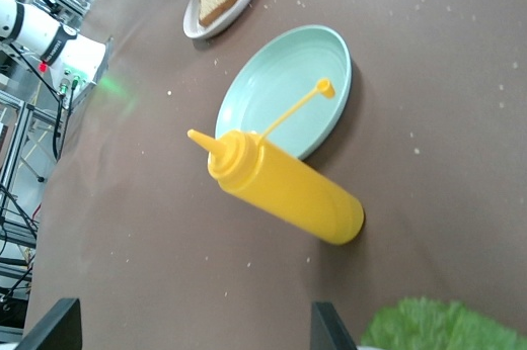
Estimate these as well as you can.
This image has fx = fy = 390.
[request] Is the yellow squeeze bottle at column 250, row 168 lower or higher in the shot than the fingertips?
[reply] The yellow squeeze bottle at column 250, row 168 is higher in the shot.
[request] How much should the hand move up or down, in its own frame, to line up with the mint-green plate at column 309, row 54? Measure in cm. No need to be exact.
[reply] Go 16 centimeters up.
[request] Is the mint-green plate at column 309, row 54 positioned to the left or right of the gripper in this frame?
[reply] Right, judging by the image.
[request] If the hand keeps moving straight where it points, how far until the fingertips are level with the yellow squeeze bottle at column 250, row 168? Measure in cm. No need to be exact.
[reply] 11 centimeters along the approach axis.
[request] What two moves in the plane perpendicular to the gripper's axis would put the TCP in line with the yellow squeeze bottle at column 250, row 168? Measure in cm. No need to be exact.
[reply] Go 3 centimeters right and 5 centimeters up.
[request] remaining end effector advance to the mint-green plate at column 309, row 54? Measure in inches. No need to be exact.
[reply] 13 inches or so.
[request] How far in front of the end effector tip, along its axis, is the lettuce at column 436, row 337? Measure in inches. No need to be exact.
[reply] 4 inches ahead.
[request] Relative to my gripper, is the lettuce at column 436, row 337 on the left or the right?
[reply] My answer: right.
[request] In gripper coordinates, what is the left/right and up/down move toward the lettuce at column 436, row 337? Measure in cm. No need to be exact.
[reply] Go 15 centimeters right and 7 centimeters down.
